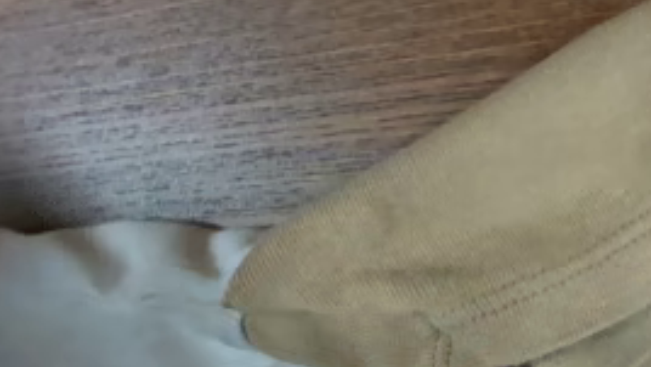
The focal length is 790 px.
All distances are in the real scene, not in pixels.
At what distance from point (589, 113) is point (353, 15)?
0.182 ft

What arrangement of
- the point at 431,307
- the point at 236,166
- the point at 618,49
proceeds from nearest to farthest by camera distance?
the point at 618,49
the point at 431,307
the point at 236,166

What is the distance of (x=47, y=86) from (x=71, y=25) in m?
0.015

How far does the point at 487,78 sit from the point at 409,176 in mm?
24

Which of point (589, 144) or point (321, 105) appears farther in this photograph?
point (321, 105)

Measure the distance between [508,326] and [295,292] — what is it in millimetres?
43

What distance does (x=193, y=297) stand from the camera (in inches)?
6.97

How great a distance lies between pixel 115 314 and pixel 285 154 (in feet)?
0.176

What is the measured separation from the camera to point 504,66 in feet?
0.489

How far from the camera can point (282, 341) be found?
16.3 cm

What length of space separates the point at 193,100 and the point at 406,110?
0.160 ft

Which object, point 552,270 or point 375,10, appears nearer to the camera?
point 552,270

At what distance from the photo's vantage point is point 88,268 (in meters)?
0.189

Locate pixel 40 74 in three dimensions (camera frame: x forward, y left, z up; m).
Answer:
(0.195, 0.064, 0.025)

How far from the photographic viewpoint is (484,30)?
0.151m

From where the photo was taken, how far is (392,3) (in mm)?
159

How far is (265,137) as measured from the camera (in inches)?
6.72

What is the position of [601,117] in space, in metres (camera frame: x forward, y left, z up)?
(0.129, -0.047, 0.011)

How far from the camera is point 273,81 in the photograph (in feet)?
0.558

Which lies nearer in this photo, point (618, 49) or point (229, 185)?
point (618, 49)

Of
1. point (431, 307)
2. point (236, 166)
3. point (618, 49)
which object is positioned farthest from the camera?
point (236, 166)

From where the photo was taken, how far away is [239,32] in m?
0.174

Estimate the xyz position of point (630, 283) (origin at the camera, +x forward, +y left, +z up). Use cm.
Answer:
(12.9, -5.2, -1.7)
